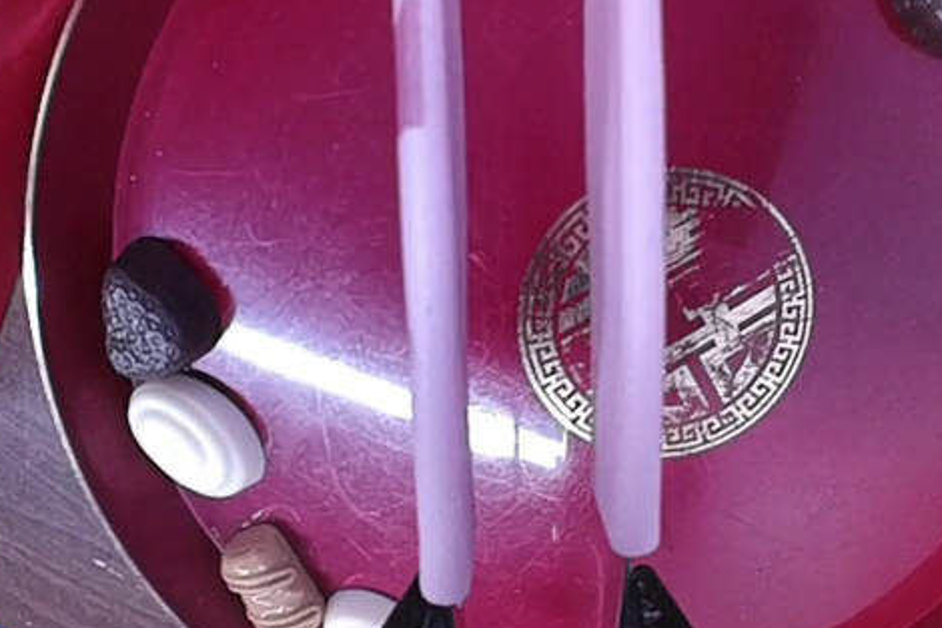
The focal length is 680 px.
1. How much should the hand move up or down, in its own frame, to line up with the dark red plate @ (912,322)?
0.2 inches up
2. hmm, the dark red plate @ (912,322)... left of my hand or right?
right
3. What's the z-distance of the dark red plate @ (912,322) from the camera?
6.0 inches
